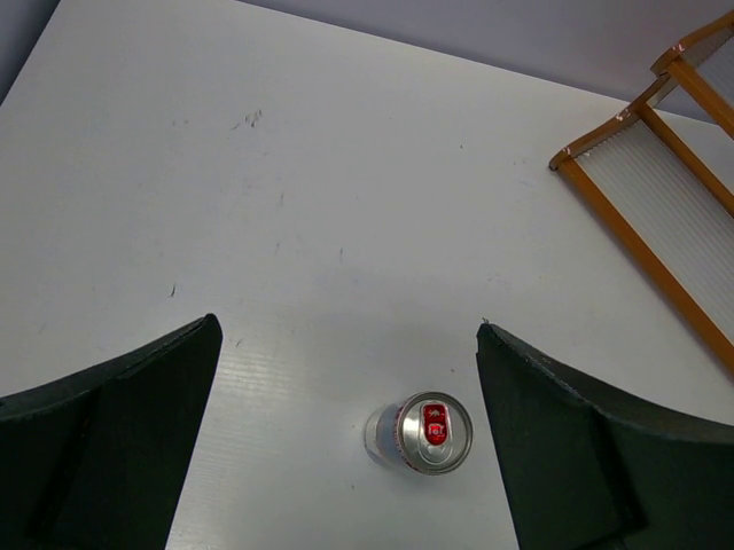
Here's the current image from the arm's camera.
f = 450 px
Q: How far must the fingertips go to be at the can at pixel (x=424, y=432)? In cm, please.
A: 16.4
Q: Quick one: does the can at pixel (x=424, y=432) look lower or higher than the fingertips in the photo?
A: lower
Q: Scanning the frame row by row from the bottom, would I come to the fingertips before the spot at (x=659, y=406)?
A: no
